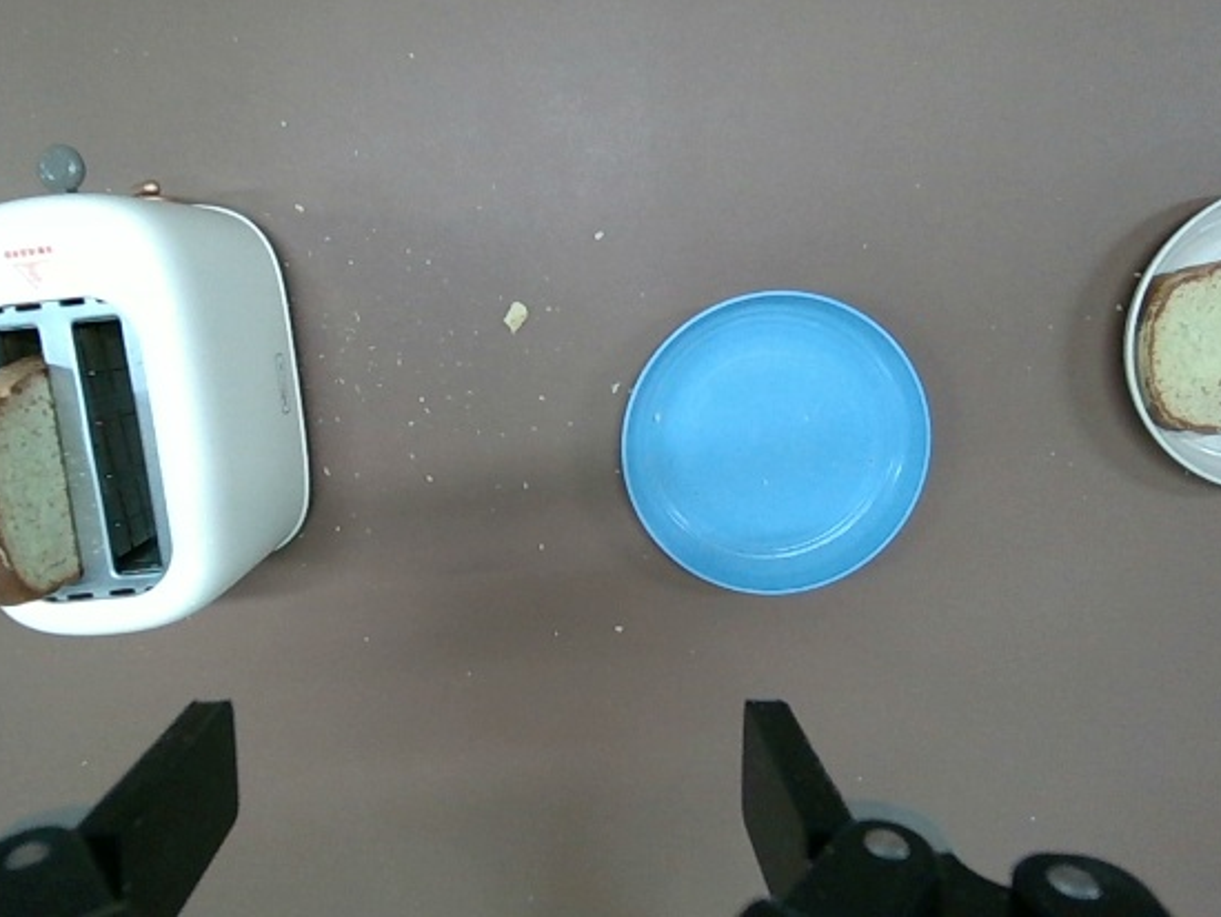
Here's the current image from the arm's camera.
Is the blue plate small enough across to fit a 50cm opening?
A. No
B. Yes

B

